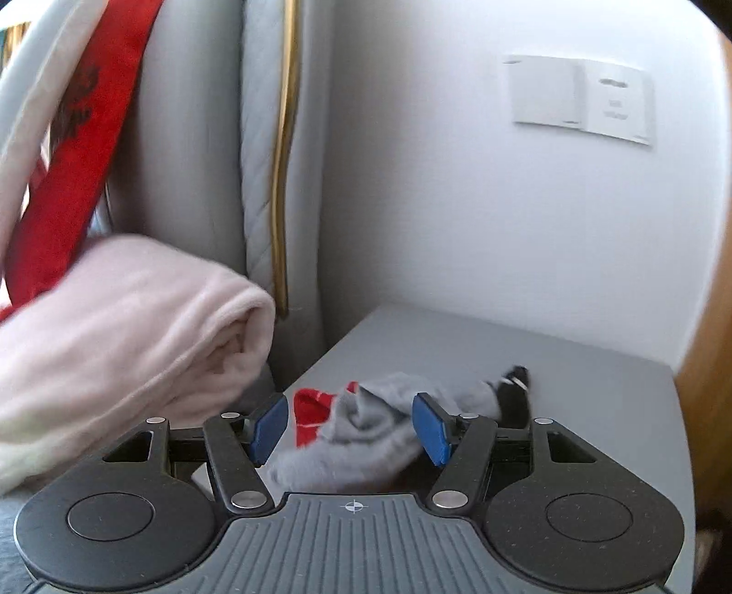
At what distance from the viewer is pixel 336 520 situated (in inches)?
2.02

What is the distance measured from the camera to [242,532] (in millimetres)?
47

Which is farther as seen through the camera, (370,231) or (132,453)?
(370,231)

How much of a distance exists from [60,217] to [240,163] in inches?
9.77

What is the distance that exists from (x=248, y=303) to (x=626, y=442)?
0.401m

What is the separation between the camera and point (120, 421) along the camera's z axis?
24.3cm

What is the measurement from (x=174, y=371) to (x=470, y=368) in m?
0.301

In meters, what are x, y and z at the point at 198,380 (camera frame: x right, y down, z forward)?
(-0.150, 0.061, 0.325)

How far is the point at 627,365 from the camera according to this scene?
31.8 centimetres

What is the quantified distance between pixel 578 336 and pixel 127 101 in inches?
27.33

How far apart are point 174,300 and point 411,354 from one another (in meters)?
0.260

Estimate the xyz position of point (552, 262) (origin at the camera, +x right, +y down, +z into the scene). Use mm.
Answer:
(257, -73, 372)

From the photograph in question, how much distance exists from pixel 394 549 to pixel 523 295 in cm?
43.9

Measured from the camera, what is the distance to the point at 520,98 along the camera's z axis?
0.298 meters

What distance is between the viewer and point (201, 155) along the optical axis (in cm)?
37.0

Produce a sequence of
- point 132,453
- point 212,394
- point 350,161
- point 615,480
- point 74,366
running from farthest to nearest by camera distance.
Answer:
point 350,161
point 212,394
point 74,366
point 132,453
point 615,480

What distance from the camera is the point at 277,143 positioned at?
0.325m

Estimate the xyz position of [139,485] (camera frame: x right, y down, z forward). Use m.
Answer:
(-0.042, 0.033, 0.054)

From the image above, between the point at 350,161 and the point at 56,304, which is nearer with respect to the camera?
the point at 56,304

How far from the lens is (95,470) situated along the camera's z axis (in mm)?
55

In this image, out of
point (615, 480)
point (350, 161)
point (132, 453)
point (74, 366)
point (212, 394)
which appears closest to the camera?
point (615, 480)

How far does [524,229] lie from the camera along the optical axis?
1.231ft
